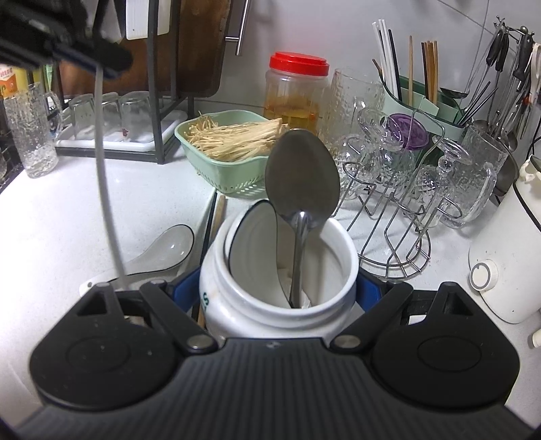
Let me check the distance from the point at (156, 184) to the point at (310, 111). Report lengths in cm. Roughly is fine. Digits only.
25
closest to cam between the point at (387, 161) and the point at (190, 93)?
point at (387, 161)
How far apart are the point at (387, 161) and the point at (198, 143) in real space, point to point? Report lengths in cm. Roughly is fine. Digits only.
24
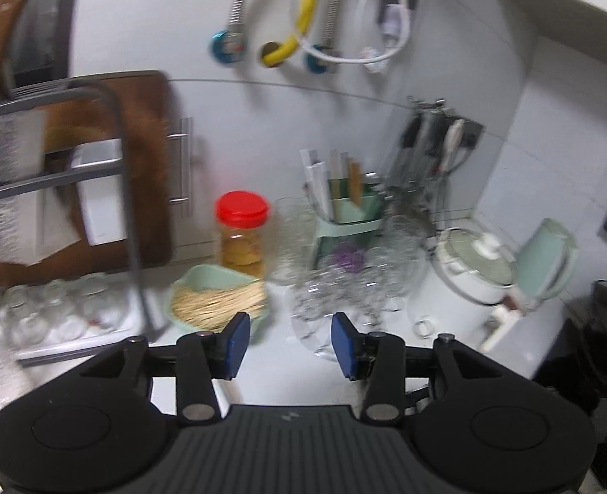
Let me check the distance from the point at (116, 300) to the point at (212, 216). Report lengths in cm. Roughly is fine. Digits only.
23
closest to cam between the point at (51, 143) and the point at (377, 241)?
point at (51, 143)
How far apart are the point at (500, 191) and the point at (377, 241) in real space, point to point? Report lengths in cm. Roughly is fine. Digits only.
72
